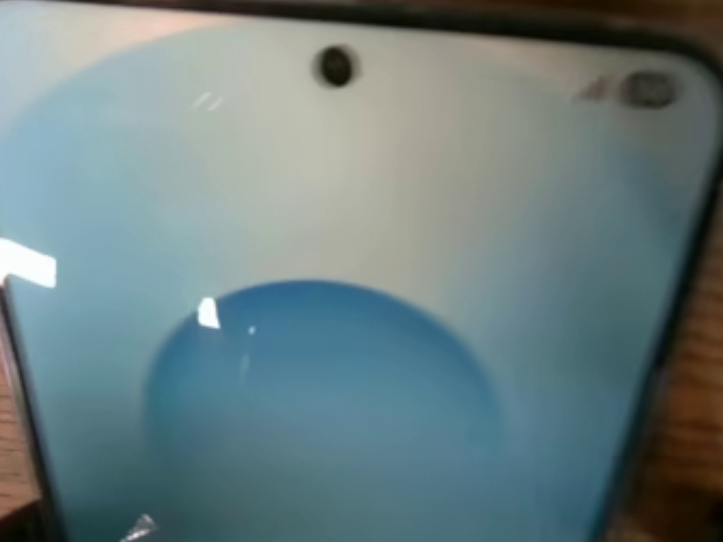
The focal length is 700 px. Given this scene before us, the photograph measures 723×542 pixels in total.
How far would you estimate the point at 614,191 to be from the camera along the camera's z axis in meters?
0.072

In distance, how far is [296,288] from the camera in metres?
0.075

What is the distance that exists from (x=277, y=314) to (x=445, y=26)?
0.034m

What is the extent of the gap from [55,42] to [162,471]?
0.051 meters

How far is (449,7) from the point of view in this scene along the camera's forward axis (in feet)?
0.214

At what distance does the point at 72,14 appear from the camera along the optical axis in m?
0.067

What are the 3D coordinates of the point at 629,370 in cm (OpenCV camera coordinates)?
(3.2, 1.2, 8.1)

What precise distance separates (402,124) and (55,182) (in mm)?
37

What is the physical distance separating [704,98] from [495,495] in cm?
5.2

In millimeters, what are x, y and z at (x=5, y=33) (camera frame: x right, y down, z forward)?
(-34, -23, 69)

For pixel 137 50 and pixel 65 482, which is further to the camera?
pixel 65 482

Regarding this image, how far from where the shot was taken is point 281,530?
0.297 ft

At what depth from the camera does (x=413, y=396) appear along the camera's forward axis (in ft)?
0.264

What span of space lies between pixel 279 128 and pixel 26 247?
3.2 cm

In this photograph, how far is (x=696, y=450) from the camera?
0.087 meters

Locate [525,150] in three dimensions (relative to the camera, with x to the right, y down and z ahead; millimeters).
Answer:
(17, -12, 71)

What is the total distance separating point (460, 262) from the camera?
7.5cm

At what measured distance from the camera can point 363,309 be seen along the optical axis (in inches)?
2.99
